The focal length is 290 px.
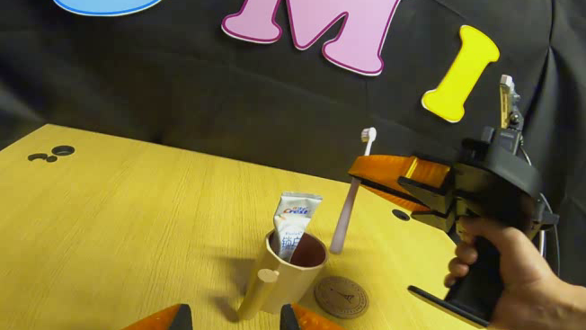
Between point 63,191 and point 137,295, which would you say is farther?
point 63,191

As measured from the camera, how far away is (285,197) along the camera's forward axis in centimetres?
29.3

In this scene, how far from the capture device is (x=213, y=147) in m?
0.66

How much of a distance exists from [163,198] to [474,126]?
0.82m

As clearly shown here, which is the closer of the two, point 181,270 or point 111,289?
point 111,289

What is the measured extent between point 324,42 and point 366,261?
49.0cm

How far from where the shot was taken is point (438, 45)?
0.57m

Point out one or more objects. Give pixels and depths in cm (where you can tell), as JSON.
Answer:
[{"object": "wooden desk", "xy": [73, 256], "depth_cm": 26.2}, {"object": "pink-handled toothbrush", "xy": [350, 199]}, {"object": "tan cup", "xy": [288, 274], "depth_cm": 28.4}, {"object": "round brown coaster", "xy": [340, 296], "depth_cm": 37.8}, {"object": "white toothpaste tube", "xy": [293, 219], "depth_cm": 31.0}]

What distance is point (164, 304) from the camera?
264mm

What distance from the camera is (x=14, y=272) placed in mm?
191

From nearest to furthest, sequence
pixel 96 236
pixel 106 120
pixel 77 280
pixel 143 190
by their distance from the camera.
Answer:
pixel 77 280 → pixel 96 236 → pixel 143 190 → pixel 106 120

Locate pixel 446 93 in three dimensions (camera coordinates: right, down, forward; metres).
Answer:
(0.398, -0.209, 0.643)

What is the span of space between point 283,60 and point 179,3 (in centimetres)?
25.4

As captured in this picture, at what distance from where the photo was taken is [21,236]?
240 millimetres

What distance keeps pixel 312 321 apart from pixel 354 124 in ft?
2.01

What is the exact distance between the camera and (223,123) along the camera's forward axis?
631 mm

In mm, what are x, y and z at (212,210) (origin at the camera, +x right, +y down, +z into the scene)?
(-136, 89, 470)

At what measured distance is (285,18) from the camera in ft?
1.68
